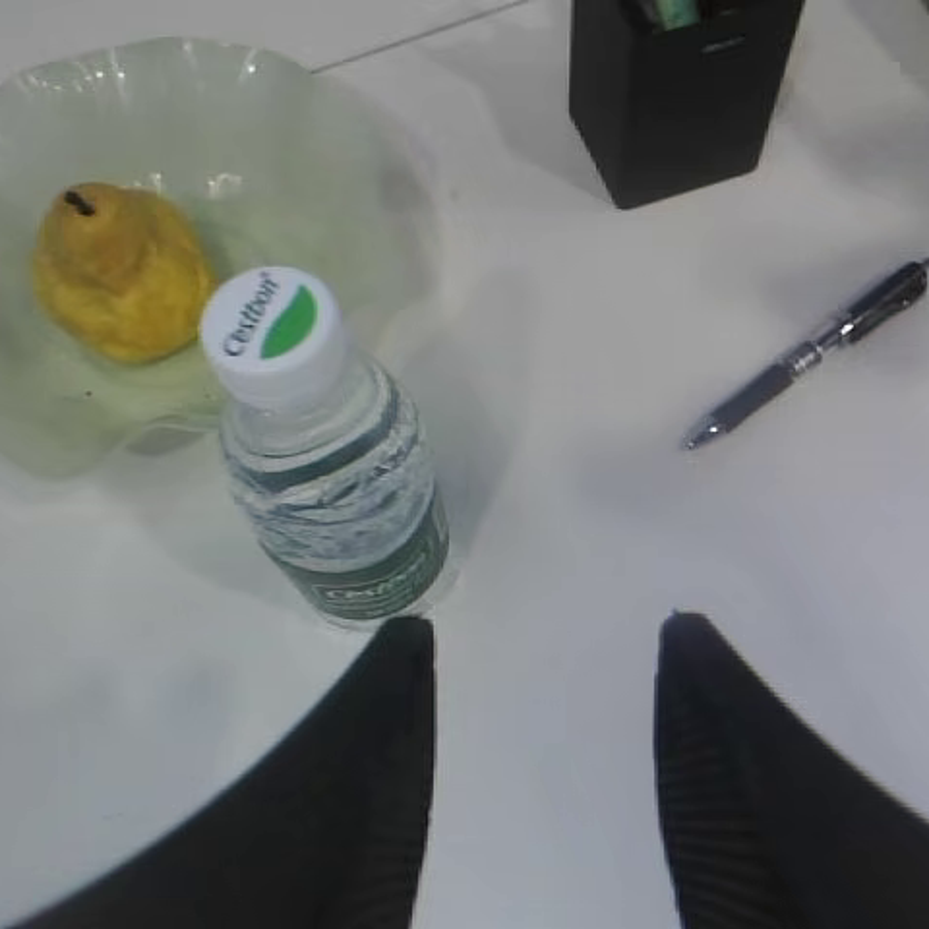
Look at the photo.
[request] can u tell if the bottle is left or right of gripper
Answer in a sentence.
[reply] Horizontally, the bottle is offset from the gripper to the left.
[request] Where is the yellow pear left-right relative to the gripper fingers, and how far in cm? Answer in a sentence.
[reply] The side offset from the fingertips to the yellow pear works out to 16.2 centimeters left.
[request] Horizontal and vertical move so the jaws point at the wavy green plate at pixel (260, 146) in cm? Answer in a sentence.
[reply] To center the wavy green plate on the tool axis, the gripper moves 13.1 centimeters left and 3.7 centimeters up.
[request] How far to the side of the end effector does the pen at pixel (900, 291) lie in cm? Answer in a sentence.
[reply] The side offset from the fingertips to the pen at pixel (900, 291) works out to 15.9 centimeters right.
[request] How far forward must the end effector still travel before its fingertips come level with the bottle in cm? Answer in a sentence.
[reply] Looking down the gripper's axis, the fingertips are behind the bottle by 12.7 centimeters.
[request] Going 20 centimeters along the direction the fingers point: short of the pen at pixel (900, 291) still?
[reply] Yes
